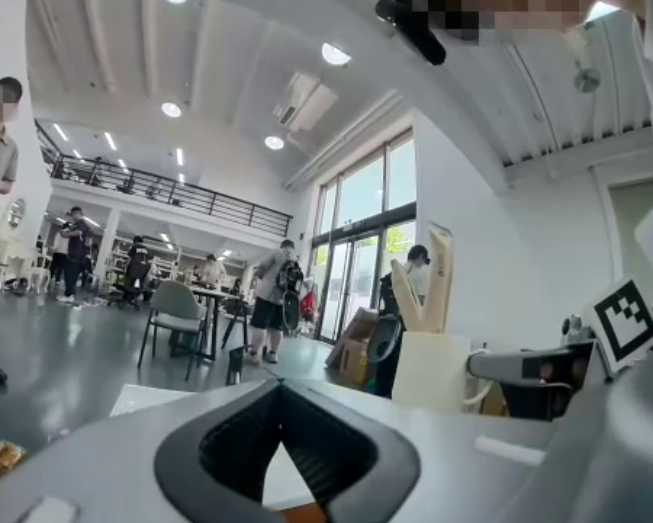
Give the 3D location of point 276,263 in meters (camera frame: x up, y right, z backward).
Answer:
(-0.024, -0.613, -2.642)

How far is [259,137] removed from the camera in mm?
6594

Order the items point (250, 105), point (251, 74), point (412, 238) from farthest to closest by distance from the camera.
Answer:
point (250, 105), point (251, 74), point (412, 238)

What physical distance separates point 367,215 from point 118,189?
7.003 m

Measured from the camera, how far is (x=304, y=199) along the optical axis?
736.7 cm

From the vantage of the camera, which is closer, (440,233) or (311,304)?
(440,233)

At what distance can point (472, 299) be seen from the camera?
2.451 meters

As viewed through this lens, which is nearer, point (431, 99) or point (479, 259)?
point (431, 99)

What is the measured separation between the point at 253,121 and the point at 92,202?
538.2 cm

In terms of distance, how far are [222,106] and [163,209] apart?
366.0 cm

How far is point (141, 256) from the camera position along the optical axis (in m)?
3.465

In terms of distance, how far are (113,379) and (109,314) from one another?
245.1 centimetres

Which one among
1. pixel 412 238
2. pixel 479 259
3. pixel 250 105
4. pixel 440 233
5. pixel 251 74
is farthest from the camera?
pixel 250 105

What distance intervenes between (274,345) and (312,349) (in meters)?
1.476

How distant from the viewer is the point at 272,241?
23.138ft

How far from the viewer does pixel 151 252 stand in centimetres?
607.0

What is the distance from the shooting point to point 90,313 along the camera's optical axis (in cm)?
214.4

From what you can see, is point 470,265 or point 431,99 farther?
point 470,265

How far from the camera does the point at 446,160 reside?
3.137 meters

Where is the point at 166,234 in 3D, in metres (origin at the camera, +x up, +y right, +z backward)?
(0.990, -5.328, -6.119)

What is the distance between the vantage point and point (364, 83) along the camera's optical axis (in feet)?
14.216

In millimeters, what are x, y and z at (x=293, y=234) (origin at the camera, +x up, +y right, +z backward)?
(910, -1076, -7253)

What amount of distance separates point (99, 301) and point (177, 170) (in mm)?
5200
